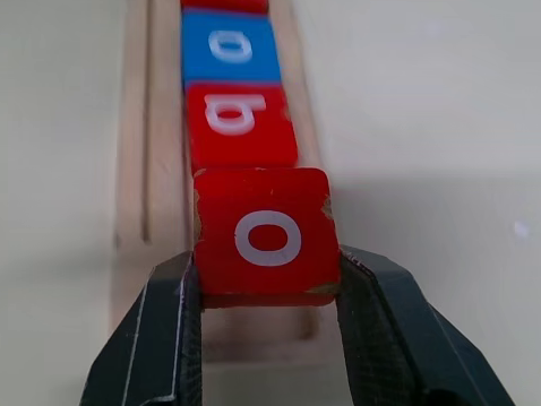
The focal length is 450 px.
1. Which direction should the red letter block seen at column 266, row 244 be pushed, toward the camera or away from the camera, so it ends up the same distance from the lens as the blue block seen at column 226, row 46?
away from the camera
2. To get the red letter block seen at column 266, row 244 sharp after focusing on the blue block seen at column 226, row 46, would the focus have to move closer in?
yes
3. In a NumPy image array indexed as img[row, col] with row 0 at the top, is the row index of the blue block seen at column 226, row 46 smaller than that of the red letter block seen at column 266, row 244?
yes
